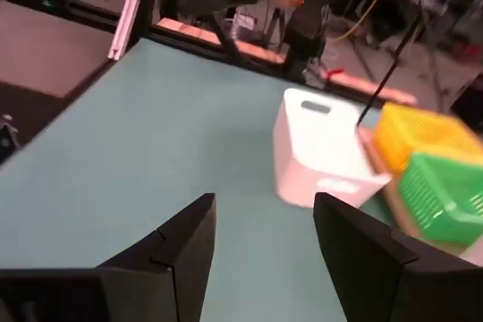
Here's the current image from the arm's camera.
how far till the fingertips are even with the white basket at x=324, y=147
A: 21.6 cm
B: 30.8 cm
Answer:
B
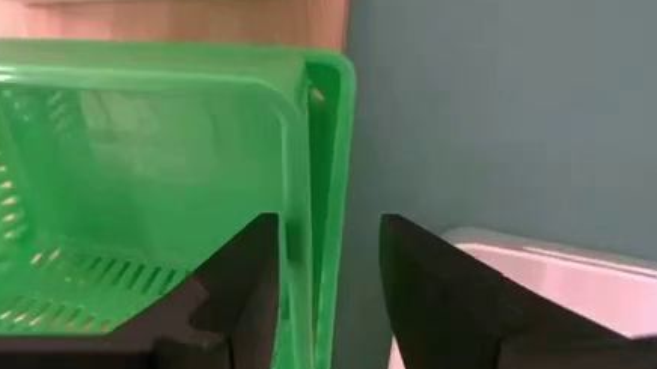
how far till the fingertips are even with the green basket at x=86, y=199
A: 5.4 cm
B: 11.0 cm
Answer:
B
